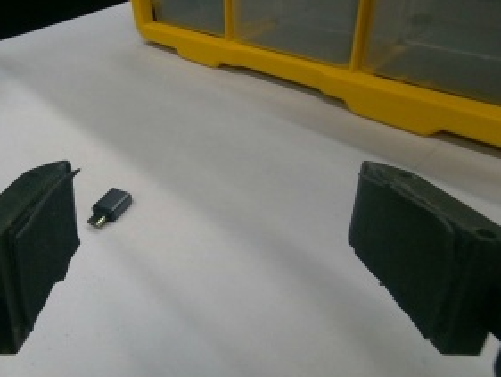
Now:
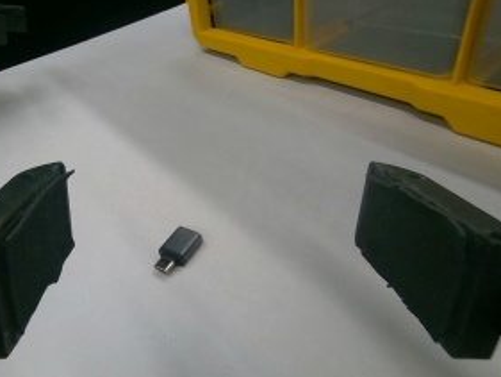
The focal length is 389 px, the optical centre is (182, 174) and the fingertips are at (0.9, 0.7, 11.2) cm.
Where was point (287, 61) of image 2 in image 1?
[219, 52]
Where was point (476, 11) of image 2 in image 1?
[366, 12]
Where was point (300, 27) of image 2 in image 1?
[229, 22]
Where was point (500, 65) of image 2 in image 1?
[388, 58]
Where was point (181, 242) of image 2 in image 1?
[113, 201]
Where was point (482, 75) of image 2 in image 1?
[373, 66]
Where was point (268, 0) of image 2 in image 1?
[206, 0]
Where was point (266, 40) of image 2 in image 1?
[199, 32]
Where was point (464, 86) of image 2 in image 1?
[359, 74]
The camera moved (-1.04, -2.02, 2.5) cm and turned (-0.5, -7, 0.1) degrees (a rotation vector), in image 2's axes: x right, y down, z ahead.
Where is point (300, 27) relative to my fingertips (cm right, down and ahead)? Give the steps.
Match in image 1: (229, 22)
Lens distortion: small
With the camera's turn undone = (229, 22) rotated by (0.5, 7, -0.1) degrees = (278, 14)
Shift in x = 278 - 300 = -22 px
Pixels from centre = 278 - 182 = 96 px
Depth = (focal length · move right - pixels from centre · move ahead) / shift = (389 · (-1.04) - 96 · 2.5) / (-22) = (-404.56 - 240) / (-22) = -644.56 / (-22) = 29.3 cm
Right of the camera = (x - centre x) · depth / focal length = (300 - 182) · 29.3 / 389 = 8.9 cm
Down from the camera = (y - centre y) · depth / focal length = (27 - 174) · 29.3 / 389 = -11.1 cm
From the fingertips = (right, down, depth) - fingertips = (8.9, -11.1, 29.3) - (0.9, 0.7, 11.2) = (8.0, -11.8, 18.1) cm
Between the fingers? no
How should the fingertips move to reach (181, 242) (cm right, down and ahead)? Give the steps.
Match in image 1: (113, 201)
Lens distortion: small
With the camera's turn undone = (113, 201) rotated by (0.5, 7, -0.1) degrees = (161, 197)
Shift in y = 197 - 242 = -45 px
Pixels from centre = 197 - 174 = 23 px
Depth = (focal length · move down - pixels from centre · move ahead) / shift = (389 · (-2.02) - 23 · 2.5) / (-45) = (-785.78 - 57.5) / (-45) = -843.28 / (-45) = 18.7 cm
Right of the camera = (x - centre x) · depth / focal length = (181 - 182) · 18.7 / 389 = 0.0 cm
Down from the camera = (y - centre y) · depth / focal length = (242 - 174) · 18.7 / 389 = 3.3 cm
From the fingertips = (right, down, depth) - fingertips = (0.0, 3.3, 18.7) - (0.9, 0.7, 11.2) = (-0.9, 2.6, 7.5) cm
Between the fingers? no
